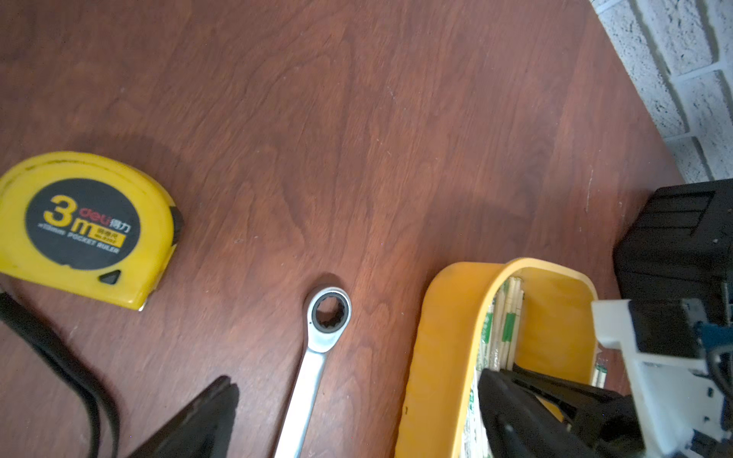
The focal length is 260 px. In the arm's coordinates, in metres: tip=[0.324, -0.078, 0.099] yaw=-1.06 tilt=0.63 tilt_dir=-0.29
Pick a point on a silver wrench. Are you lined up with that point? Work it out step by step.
Silver wrench: pixel (317, 344)
Spot straight below the gripper: (307, 313)
Gap right in the picture ≈ 0.007 m
Gap up in the picture ≈ -0.021 m
Picture right, in the arm's axes = (cos(yaw), sin(yaw)) = (cos(-1.06), sin(-1.06)) = (0.489, -0.872)
Picture up, in the arm's axes = (-sin(yaw), cos(yaw)) = (0.872, 0.489)
Move = gap right · picture right + gap up · picture up = 0.007 · (0.489, -0.872) + (-0.021) · (0.872, 0.489) = (-0.015, -0.016) m
New position = tip + move = (0.324, -0.078) + (-0.015, -0.016) = (0.309, -0.094) m
Distance to move = √((-0.015)² + (-0.016)²) = 0.022 m
Lined up (within 0.02 m)? 0.022 ≥ 0.02, so no
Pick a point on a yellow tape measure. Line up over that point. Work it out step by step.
Yellow tape measure: pixel (79, 226)
Spot straight below the gripper: (307, 313)
Gap right in the picture ≈ -0.095 m
Gap up in the picture ≈ 0.053 m
Picture right, in the arm's axes = (cos(yaw), sin(yaw)) = (cos(-1.06), sin(-1.06)) = (0.489, -0.872)
Picture up, in the arm's axes = (-sin(yaw), cos(yaw)) = (0.872, 0.489)
Move = gap right · picture right + gap up · picture up = -0.095 · (0.489, -0.872) + 0.053 · (0.872, 0.489) = (0.000, 0.109) m
New position = tip + move = (0.324, -0.078) + (0.000, 0.109) = (0.324, 0.031) m
Distance to move = √(0.000² + 0.109²) = 0.109 m
Lined up to begin with (within 0.02 m)? 0.109 ≥ 0.02, so no
